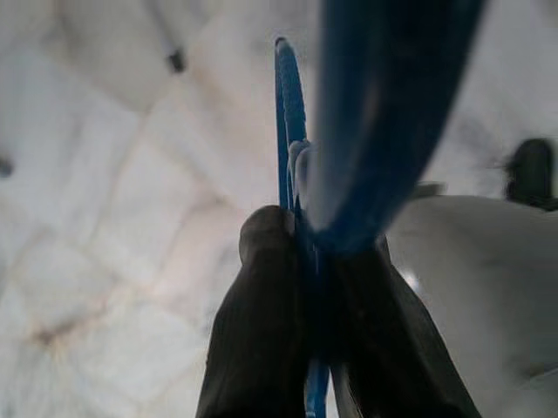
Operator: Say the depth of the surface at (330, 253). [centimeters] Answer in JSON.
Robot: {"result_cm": 8.1}
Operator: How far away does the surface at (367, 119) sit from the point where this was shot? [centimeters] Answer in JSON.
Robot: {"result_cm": 8.2}
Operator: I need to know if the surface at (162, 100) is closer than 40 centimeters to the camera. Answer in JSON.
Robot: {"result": false}
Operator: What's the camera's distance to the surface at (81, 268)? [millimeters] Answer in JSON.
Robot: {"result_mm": 712}
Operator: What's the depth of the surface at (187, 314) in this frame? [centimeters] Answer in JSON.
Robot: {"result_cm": 69.4}
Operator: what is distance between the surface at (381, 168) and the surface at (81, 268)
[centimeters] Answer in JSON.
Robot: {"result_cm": 77.2}
